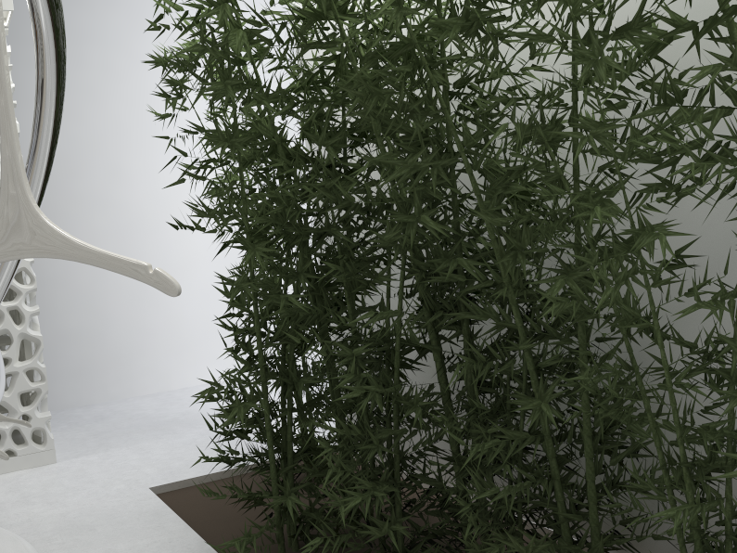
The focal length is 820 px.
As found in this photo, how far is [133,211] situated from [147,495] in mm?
4162

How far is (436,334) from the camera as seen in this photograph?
3.26 meters

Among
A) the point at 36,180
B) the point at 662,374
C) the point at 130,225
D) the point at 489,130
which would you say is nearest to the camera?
the point at 36,180

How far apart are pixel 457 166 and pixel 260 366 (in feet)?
4.42

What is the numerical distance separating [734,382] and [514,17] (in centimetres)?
200

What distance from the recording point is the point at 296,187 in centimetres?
341

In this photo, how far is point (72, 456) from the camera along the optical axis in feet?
19.6

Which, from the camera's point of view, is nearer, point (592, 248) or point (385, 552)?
point (592, 248)

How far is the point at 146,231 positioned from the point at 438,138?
5915mm

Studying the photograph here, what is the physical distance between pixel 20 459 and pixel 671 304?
15.1 feet

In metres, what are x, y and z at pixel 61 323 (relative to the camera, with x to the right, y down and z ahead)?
(-3.02, 0.46, 7.97)

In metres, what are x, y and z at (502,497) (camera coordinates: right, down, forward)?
(0.46, 0.76, 2.89)

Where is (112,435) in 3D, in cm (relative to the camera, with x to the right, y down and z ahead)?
(-205, 127, 655)

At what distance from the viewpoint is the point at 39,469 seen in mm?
5651

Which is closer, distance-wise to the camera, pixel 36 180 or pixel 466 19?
pixel 36 180

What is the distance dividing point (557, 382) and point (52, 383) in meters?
6.47

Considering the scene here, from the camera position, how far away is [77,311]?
804 cm

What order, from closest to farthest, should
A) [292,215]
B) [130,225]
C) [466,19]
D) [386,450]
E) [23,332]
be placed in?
[466,19], [386,450], [292,215], [23,332], [130,225]

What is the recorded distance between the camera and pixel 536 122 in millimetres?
2448

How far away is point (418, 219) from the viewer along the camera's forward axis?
294 centimetres

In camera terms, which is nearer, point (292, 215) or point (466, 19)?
point (466, 19)

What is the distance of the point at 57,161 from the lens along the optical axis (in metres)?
7.96

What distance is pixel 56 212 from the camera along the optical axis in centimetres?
794
